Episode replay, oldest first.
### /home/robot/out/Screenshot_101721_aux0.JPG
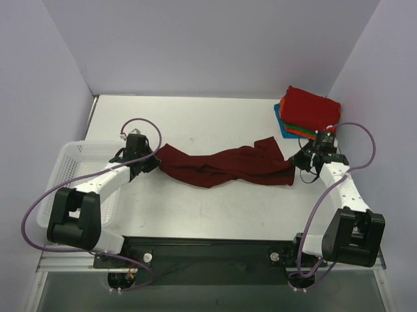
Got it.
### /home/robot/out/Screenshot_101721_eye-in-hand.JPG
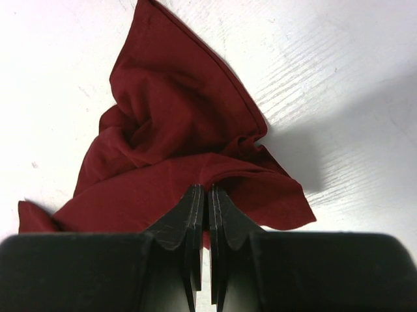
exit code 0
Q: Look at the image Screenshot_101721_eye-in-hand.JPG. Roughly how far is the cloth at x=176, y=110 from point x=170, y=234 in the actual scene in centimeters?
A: Approx. 18.8 centimetres
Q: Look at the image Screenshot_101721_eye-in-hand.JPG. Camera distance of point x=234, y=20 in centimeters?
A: Approx. 21.4 centimetres
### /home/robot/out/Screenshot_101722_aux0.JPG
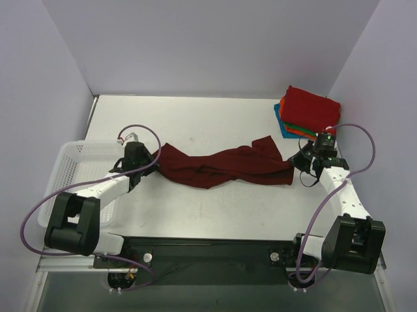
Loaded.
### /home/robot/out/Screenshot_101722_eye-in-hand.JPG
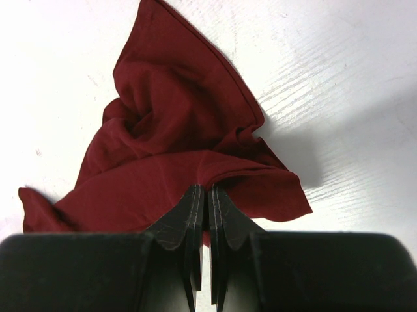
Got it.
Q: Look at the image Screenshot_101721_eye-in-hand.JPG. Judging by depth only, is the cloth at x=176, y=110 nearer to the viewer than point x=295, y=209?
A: No
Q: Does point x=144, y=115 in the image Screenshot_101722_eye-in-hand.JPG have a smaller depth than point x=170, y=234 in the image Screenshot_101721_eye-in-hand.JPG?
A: No
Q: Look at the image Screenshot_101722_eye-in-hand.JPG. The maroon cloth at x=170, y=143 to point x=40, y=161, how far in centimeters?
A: Approx. 31.6 centimetres
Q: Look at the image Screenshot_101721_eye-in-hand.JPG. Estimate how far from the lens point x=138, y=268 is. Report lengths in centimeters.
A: Approx. 3.1 centimetres
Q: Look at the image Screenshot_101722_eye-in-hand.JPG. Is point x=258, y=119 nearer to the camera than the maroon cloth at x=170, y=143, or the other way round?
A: Point x=258, y=119
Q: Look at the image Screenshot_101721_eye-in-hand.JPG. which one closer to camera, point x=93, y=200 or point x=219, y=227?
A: Point x=219, y=227
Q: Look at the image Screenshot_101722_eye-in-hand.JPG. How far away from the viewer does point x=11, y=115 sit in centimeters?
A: Approx. 46.6 centimetres
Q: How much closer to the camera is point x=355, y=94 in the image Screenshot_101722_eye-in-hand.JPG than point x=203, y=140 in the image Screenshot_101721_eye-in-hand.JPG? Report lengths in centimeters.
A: 5.9 centimetres
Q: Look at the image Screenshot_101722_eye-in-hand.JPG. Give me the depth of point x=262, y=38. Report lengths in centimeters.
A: Approx. 21.5 centimetres
